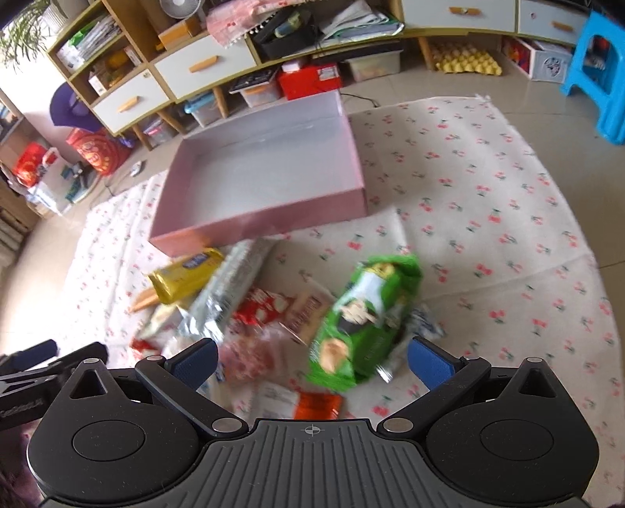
> How wide does the hand have to open to take the green bag? (in mm) Just the number.
53
> What's the camera depth reading for the pink box? (in mm) Just the number.
358
> What's the length of the vector from the cherry-print cloth at column 459, row 193 to the pink box at column 281, row 168? (in mm) Just the number.
218
> Camera-to-cherry-print cloth at column 459, row 193 range? (in mm) Just the number.
275
> Report the longest visible dimension of the green bag. (in mm) Just the number.
111
